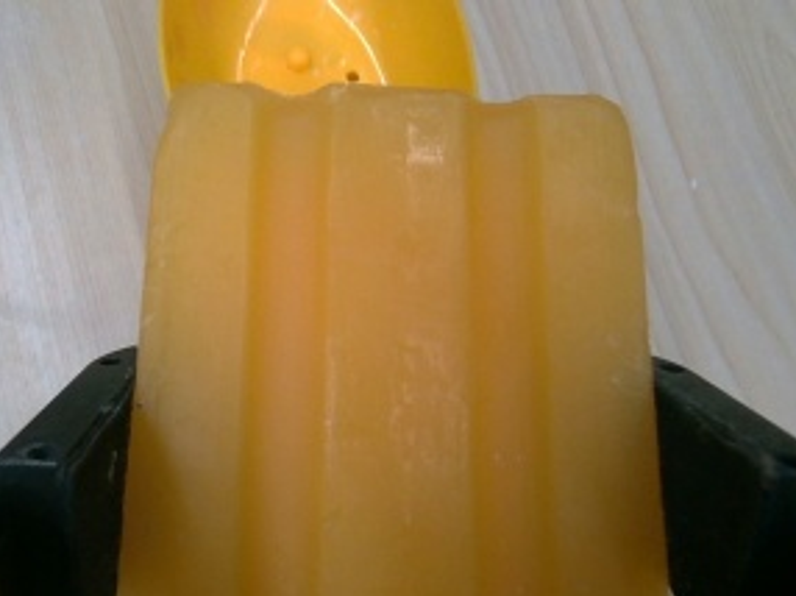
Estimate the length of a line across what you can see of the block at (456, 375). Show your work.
Physical size ≈ 6.5 cm
Opposite edges: (140, 375), (649, 375)
Apparent size = 649 - 140 = 509 px
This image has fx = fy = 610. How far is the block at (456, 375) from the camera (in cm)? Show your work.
Depth = focal length × physical size / apparent size = 610 × 6.5 / 509 = 7.8 cm
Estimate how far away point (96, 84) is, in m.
0.203
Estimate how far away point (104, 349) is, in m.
0.189
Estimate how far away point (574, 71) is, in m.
0.216
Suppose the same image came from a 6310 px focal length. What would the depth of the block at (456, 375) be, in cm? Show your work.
Depth = focal length × physical size / apparent size = 6310 × 6.5 / 509 = 80.6 cm
